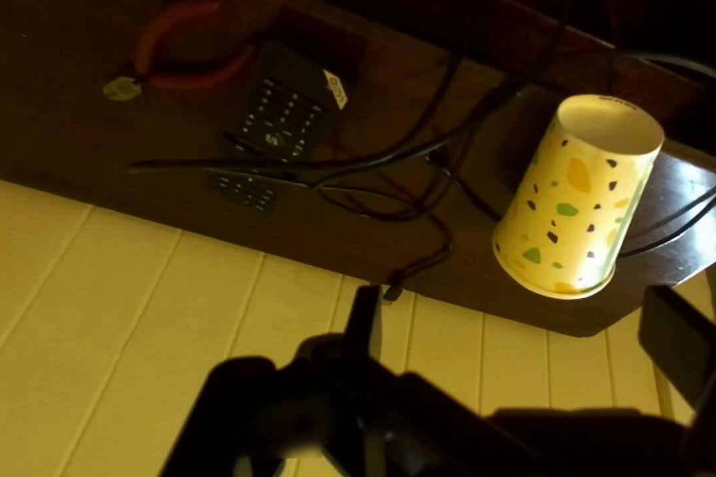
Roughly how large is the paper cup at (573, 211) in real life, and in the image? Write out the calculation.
Physical span ≈ 12.9 cm
Endpoints: (534, 291), (628, 102)
Apparent span = √((628 − 534)² + (291 − 102)²) = 211 px
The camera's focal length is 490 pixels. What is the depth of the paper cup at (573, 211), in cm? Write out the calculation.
Distance from the camera = focal length × physical span ÷ apparent span = 490 × 12.9 ÷ 211 = 30.0 cm
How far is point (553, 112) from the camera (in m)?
0.302
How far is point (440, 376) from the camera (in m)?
0.486
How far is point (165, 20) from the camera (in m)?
0.271
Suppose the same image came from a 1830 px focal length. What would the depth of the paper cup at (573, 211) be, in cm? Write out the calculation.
Distance from the camera = focal length × physical span ÷ apparent span = 1830 × 12.9 ÷ 211 = 111.9 cm
